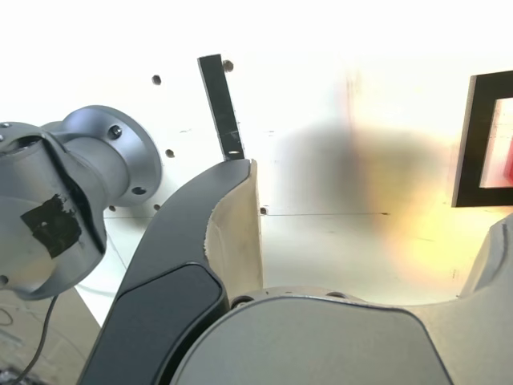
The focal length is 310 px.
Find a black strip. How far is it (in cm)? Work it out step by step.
Pixel: (221, 105)
Endpoints: (211, 110), (232, 105)
Apparent span = √((232 - 211)² + (110 - 105)²) = 22 px
Real span ≈ 1.9 cm
Distance from the camera = focal length × real span / apparent span = 310 × 1.9 / 22 = 26.8 cm
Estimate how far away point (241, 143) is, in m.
0.27
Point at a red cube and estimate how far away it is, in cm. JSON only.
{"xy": [508, 160], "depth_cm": 23.1}
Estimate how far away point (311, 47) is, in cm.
22.1
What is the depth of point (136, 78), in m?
0.26
